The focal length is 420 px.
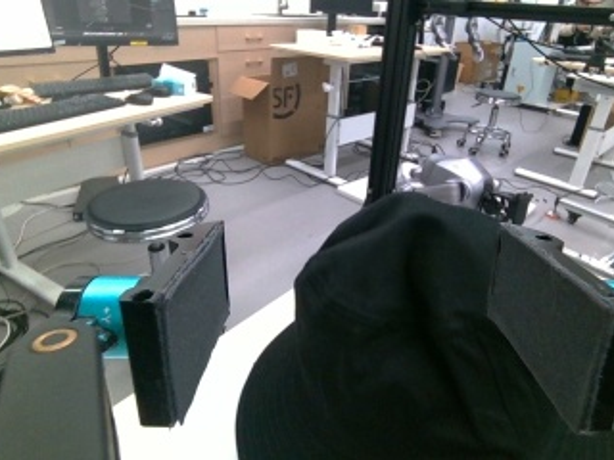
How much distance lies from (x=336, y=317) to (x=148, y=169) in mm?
2572

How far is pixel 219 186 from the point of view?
2.375 metres

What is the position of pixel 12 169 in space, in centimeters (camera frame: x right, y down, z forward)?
(-104.4, -21.5, 149.7)

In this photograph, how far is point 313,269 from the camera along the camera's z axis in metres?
0.258

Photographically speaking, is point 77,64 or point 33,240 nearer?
point 33,240

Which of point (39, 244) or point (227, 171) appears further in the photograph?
point (227, 171)

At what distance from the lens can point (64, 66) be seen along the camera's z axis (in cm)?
200.8

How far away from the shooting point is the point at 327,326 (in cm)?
23.1

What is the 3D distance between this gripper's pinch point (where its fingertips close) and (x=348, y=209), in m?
2.080

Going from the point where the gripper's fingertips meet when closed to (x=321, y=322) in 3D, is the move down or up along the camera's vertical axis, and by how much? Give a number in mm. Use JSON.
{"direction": "down", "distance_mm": 45}

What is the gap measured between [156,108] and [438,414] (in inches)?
55.97

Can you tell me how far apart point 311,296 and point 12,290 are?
1.670 metres

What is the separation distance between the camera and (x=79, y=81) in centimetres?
160.5

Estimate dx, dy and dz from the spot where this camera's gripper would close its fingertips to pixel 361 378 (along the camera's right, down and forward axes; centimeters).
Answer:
(1.6, 7.2, 10.8)

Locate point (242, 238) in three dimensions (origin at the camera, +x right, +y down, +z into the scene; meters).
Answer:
(-0.287, 0.039, 1.885)

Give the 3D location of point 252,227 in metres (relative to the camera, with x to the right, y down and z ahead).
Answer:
(-0.257, -0.014, 1.980)

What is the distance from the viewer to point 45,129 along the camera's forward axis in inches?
46.06

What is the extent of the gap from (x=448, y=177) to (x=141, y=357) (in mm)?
2110

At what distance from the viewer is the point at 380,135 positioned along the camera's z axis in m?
1.448

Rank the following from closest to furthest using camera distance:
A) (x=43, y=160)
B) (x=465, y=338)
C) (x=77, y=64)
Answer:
1. (x=465, y=338)
2. (x=43, y=160)
3. (x=77, y=64)

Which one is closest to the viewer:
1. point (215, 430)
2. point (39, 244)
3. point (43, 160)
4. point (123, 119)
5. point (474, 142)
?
point (215, 430)

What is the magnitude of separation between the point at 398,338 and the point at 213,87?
275.8 centimetres

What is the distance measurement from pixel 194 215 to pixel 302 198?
120.7 cm

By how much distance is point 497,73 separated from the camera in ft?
15.815

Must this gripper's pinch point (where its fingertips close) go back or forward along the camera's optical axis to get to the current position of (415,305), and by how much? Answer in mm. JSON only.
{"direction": "forward", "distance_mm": 108}

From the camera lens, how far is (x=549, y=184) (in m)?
2.549

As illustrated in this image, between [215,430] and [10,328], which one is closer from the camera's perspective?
[215,430]
